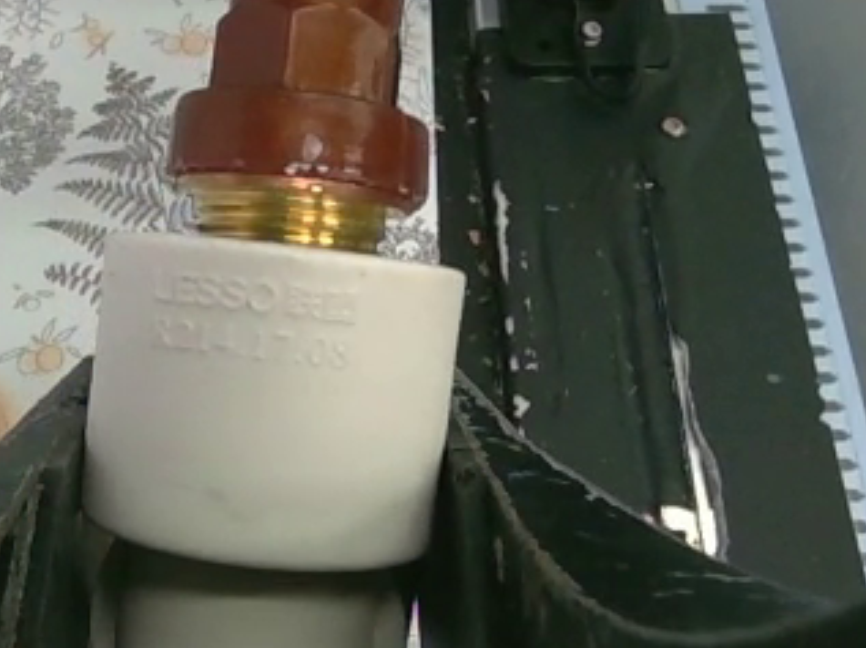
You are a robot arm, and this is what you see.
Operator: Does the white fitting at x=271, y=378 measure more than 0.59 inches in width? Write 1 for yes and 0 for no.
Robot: 1
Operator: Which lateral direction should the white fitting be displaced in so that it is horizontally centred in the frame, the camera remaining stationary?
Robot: right
